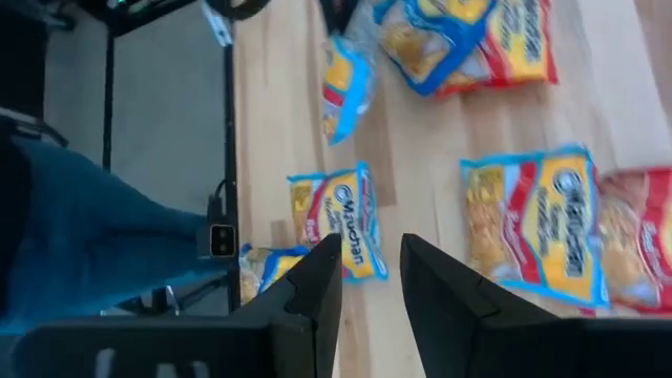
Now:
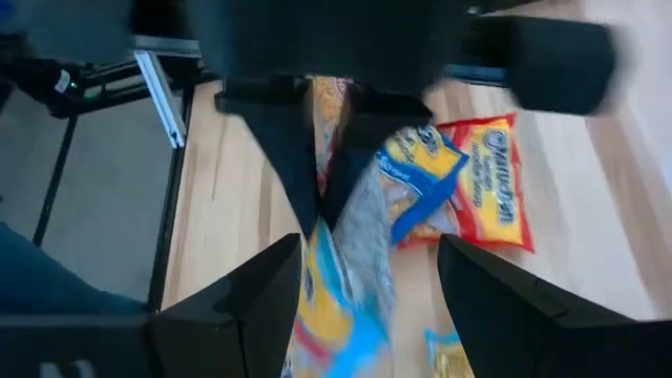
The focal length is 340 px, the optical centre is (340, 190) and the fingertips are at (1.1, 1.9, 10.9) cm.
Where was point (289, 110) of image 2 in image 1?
out of view
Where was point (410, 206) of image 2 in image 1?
[444, 56]
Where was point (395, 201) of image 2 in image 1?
[430, 52]
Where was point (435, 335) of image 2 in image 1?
[469, 162]
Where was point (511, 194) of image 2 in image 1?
[539, 35]
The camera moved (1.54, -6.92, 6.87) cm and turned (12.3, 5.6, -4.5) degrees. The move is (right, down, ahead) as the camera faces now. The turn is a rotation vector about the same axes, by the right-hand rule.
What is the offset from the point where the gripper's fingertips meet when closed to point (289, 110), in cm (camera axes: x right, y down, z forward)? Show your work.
Same point in image 1: out of view, so can't triangulate
Estimated depth ≈ 11.3 cm
Right of the camera = (x - centre x) * depth / focal length = (289 - 340) * 11.3 / 340 = -1.7 cm
Down from the camera = (y - centre y) * depth / focal length = (110 - 190) * 11.3 / 340 = -2.7 cm
From the fingertips = (right, down, depth) - fingertips = (-1.7, -2.7, 11.3) - (1.1, 1.9, 10.9) = (-2.8, -4.6, 0.4) cm
Would closing now pinch that exact spot? no
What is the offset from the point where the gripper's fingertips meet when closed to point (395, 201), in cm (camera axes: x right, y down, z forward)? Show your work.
Same point in image 1: (430, 52)
Lens distortion: small
Corrected for the turn = (430, 52) rotated by (-12.3, -5.6, 4.5) degrees = (398, 139)
Parallax in y = 139 - 201 = -62 px
Pixels from centre = 139 - 190 = -51 px
Depth = (focal length * move down - pixels from centre * move ahead) / parallax = (340 * (-6.92) - (-51) * 6.87) / (-62) = (-2352.8 - (-350.37)) / (-62) = -2002.43 / (-62) = 32.3 cm
Right of the camera = (x - centre x) * depth / focal length = (395 - 340) * 32.3 / 340 = 5.2 cm
Down from the camera = (y - centre y) * depth / focal length = (201 - 190) * 32.3 / 340 = 1.0 cm
From the fingertips = (right, down, depth) - fingertips = (5.2, 1.0, 32.3) - (1.1, 1.9, 10.9) = (4.1, -0.9, 21.4) cm
Would closing now pinch that exact spot? no
